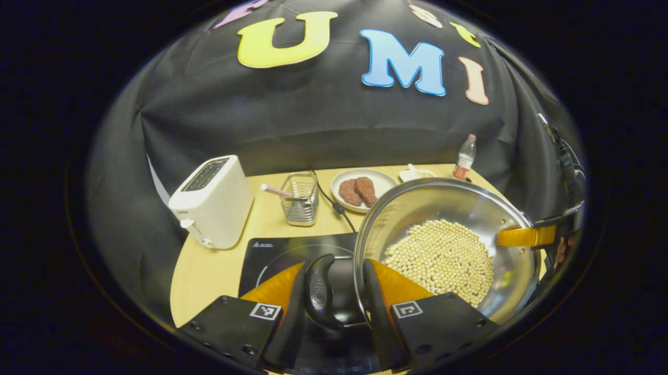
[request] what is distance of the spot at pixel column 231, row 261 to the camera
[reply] About 31.8 centimeters
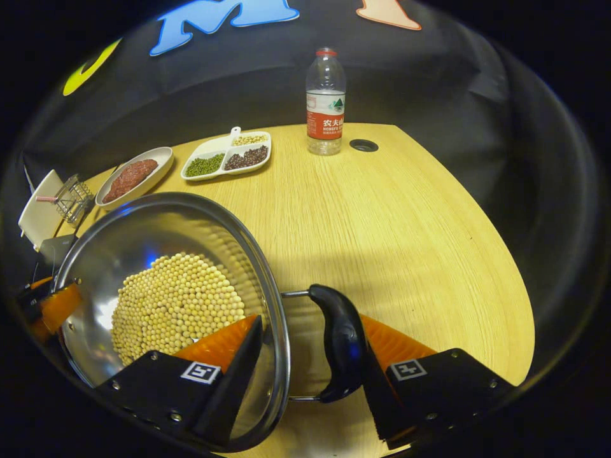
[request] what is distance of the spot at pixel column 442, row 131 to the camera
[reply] About 40.8 centimeters
